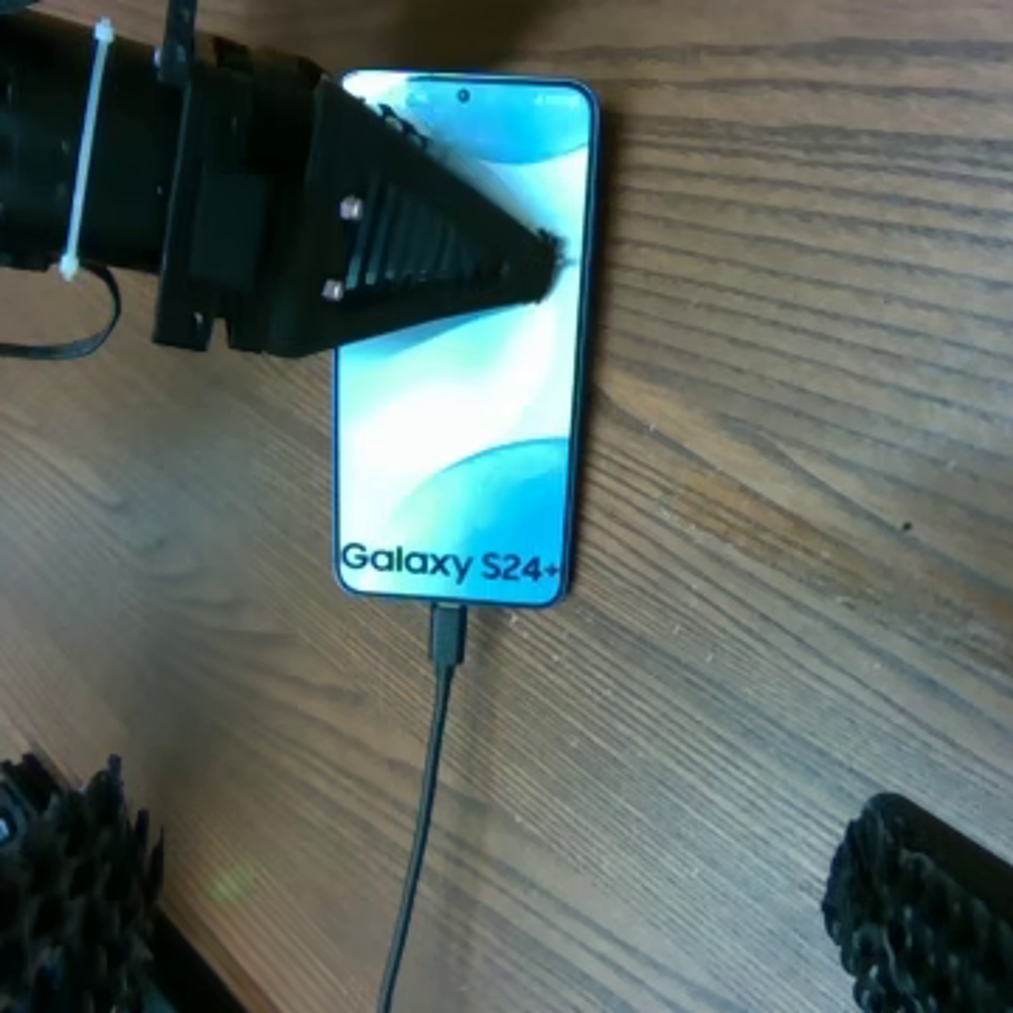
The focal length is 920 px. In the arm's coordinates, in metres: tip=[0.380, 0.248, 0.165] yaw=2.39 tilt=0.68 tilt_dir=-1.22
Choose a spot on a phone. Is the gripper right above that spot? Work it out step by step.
Phone: pixel (457, 389)
Spot straight below the gripper: (910, 566)
Offset right in the picture ≈ -0.128 m
Offset up in the picture ≈ 0.043 m
Picture right, in the arm's axes = (cos(yaw), sin(yaw)) = (cos(2.39), sin(2.39)) = (-0.731, 0.683)
Picture up, in the arm's axes = (-sin(yaw), cos(yaw)) = (-0.683, -0.731)
Move = offset right × picture right + offset up × picture up = -0.128 × (-0.731, 0.683) + 0.043 × (-0.683, -0.731) = (0.064, -0.119) m
Target = tip + move = (0.380, 0.248) + (0.064, -0.119) = (0.444, 0.129) m
Length of the move = √(0.064² + (-0.119)²) = 0.135 m
Lined up (within 0.02 m)? 0.135 ≥ 0.02, so no
